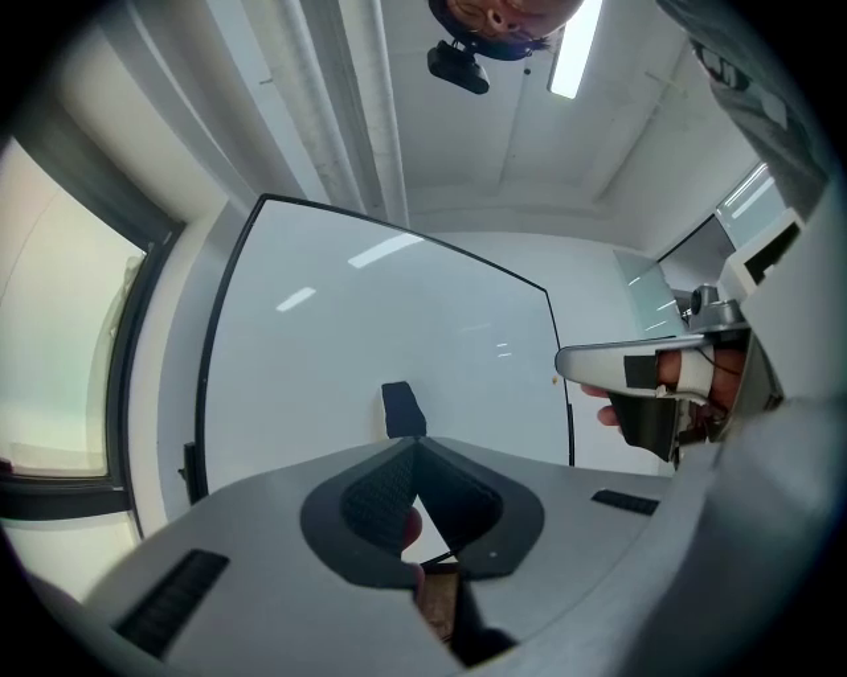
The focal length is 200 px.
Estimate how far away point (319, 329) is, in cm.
36.2
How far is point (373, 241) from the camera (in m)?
0.467
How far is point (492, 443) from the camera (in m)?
0.529
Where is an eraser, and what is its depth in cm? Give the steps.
Pixel: (401, 410)
Endpoints: (381, 412), (418, 408)
Size in the image = √((418 − 381)² + (412 − 408)²) = 37 px
True size ≈ 7.0 cm
Depth = focal length × true size ÷ size in the image = 200 × 7.0 ÷ 37 = 37.8 cm
